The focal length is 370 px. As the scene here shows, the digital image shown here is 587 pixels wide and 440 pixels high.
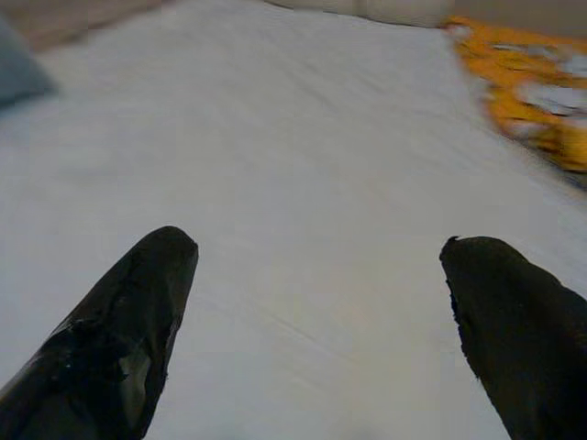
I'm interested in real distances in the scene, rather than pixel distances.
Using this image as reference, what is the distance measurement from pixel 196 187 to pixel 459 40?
0.808m

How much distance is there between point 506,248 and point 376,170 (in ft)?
1.227

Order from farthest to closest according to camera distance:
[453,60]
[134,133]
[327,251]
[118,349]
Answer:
[453,60]
[134,133]
[327,251]
[118,349]

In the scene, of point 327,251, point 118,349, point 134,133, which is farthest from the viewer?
point 134,133

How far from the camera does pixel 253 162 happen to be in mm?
438

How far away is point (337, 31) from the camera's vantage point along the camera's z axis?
34.35 inches

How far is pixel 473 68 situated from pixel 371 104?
0.342 metres

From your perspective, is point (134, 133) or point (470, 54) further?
point (470, 54)

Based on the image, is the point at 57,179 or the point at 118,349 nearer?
the point at 118,349

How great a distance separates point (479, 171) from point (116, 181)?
42.8cm

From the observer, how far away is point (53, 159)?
399mm

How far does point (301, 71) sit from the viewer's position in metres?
0.680

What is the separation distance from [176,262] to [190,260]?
1.1cm

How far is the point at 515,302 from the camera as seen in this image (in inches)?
2.83

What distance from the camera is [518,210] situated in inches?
16.42

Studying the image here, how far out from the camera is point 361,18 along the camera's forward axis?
96.5cm

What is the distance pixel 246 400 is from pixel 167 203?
20.6cm

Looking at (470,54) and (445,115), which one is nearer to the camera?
(445,115)

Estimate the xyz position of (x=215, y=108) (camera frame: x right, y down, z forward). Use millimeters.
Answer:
(-111, -153, 530)

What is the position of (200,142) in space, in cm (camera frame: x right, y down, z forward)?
(-11.4, -9.0, 45.8)

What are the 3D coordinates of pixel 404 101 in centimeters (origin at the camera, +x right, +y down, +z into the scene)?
(18.8, -19.2, 62.3)

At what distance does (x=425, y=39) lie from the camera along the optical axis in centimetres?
88.8

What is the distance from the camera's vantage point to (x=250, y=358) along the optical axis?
0.260 metres
